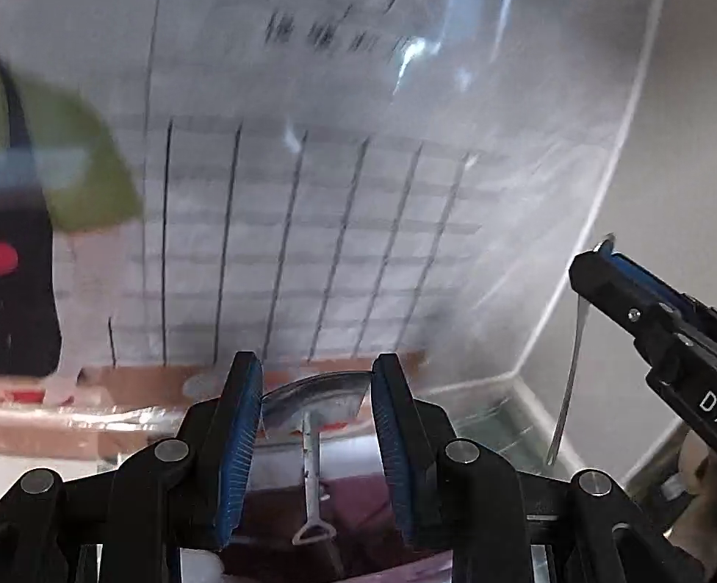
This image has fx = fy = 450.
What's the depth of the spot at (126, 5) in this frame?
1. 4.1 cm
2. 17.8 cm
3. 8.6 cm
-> 2.
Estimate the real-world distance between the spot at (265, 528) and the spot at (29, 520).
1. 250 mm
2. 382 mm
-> 1.
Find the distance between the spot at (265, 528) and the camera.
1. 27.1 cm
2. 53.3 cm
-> 1.
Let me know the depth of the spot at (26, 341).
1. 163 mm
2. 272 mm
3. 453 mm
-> 2.
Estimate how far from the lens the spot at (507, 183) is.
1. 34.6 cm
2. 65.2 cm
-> 1.
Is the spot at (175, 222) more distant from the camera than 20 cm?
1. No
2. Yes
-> 2.
